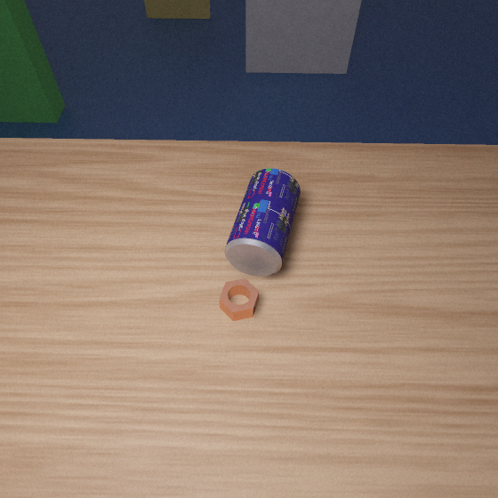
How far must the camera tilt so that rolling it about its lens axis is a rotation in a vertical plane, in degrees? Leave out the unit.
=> 53
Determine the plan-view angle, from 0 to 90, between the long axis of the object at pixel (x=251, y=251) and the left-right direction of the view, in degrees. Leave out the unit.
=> 75
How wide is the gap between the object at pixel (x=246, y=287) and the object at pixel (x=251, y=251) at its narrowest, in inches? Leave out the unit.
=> 0.6
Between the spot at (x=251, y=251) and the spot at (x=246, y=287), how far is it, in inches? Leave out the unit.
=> 1.6
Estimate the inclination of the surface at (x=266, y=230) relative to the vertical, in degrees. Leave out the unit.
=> 72
